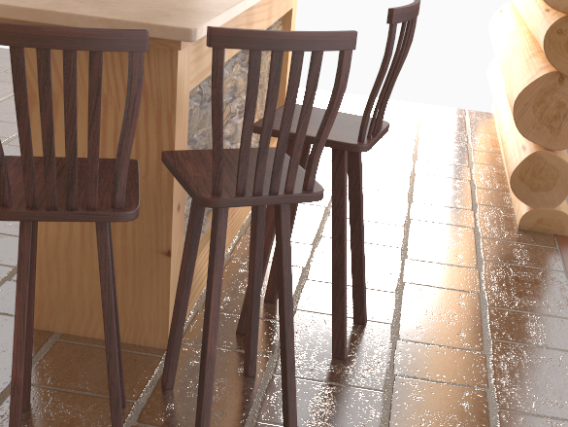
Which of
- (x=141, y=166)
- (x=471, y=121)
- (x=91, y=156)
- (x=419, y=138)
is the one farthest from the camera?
(x=471, y=121)

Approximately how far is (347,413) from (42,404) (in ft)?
3.33

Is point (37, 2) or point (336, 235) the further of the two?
point (336, 235)

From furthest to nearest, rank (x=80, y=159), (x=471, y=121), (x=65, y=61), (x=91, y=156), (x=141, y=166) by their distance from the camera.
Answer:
1. (x=471, y=121)
2. (x=141, y=166)
3. (x=80, y=159)
4. (x=91, y=156)
5. (x=65, y=61)

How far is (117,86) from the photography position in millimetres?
2903

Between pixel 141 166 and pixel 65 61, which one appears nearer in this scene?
pixel 65 61

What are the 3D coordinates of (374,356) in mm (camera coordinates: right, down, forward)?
(350, 553, 3305)

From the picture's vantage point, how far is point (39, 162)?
2.50 m

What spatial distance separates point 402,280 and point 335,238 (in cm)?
92

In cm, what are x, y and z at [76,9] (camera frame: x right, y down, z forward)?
(-60, -59, 255)

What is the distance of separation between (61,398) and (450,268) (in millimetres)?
2003

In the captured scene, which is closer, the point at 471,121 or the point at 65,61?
the point at 65,61

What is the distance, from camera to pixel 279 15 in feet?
15.2

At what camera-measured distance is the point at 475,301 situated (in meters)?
3.82

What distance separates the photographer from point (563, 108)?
4.42 m

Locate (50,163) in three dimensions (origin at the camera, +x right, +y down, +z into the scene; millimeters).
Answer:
(-565, -119, 2124)

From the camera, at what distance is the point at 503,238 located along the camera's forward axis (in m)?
4.54

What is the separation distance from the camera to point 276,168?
7.83ft

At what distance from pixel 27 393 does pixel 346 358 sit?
1.17m

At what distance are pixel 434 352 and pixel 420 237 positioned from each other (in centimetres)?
118

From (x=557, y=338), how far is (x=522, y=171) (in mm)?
1275

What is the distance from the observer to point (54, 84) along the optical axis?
9.65 feet

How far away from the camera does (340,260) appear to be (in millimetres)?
3162
